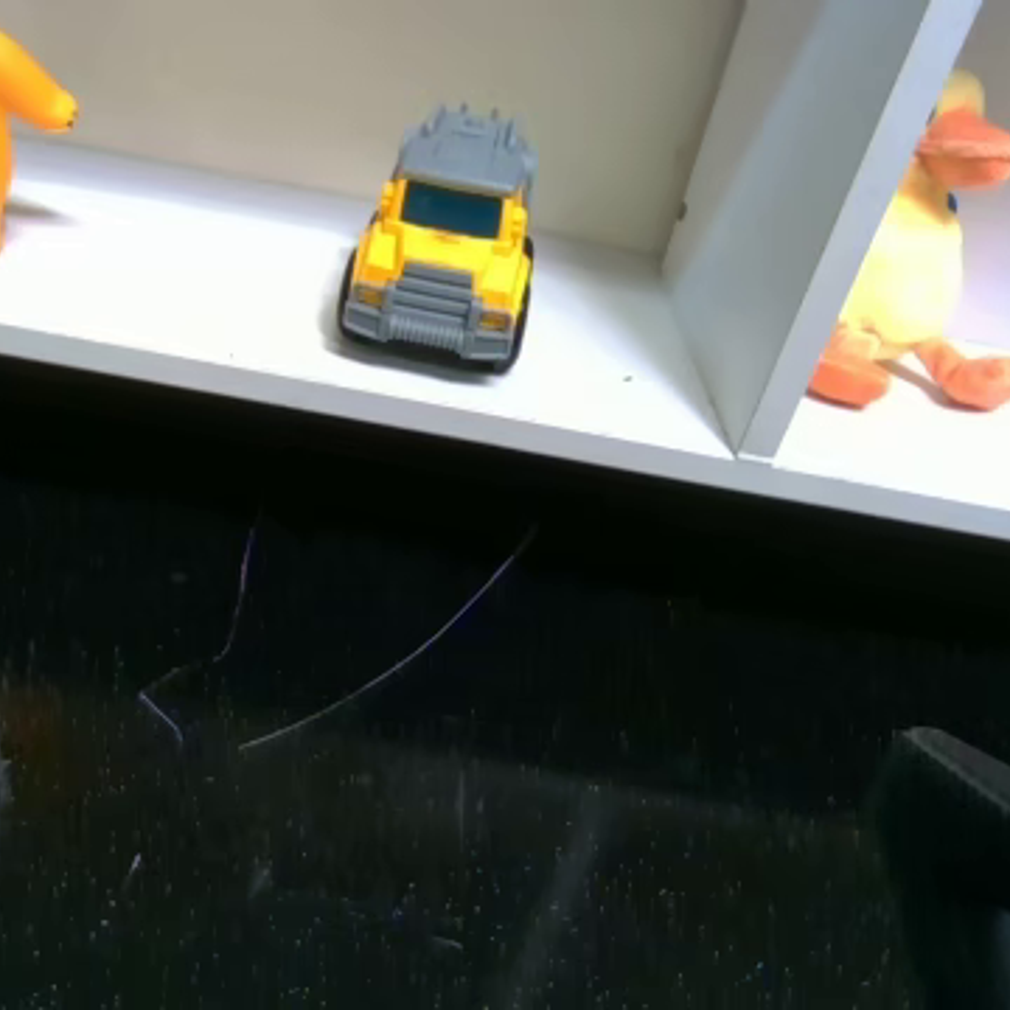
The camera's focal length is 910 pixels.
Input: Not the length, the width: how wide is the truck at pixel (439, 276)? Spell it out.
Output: Five centimetres.
